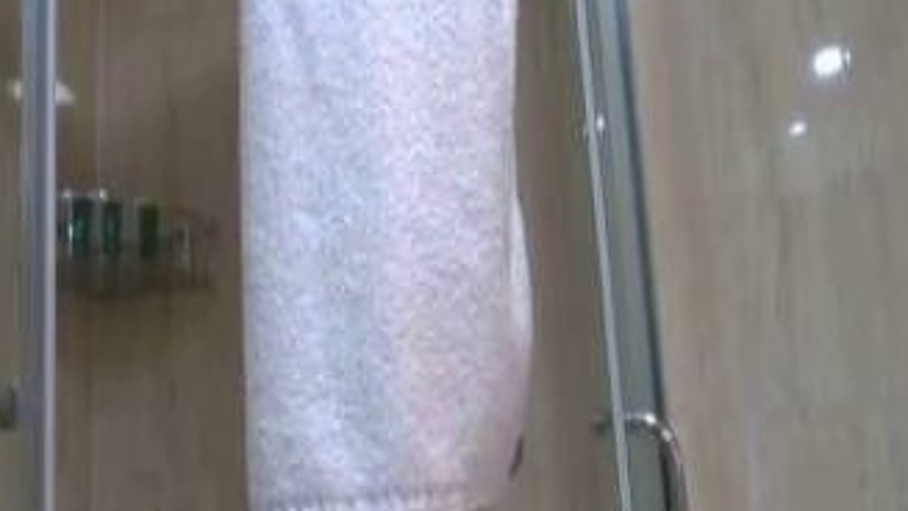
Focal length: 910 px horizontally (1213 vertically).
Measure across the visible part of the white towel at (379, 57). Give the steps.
Real size ≈ 16.1 cm
Opposite edges: (244, 59), (513, 56)
Apparent size = √((513 − 244)² + (59 − 56)²) = 269 px
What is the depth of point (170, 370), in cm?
140.5
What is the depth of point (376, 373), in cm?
47.2
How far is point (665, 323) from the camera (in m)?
1.184
